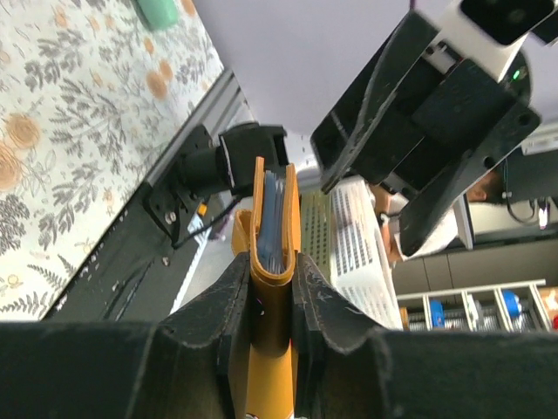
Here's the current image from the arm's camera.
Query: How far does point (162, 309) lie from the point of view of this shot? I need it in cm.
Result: about 42.3 cm
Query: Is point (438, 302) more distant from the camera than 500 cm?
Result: no
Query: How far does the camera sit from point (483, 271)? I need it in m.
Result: about 4.353 m
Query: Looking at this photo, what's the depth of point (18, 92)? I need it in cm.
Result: about 32.1 cm
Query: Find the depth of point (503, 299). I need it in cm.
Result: about 388.0 cm
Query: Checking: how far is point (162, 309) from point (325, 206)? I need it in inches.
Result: about 22.4 in
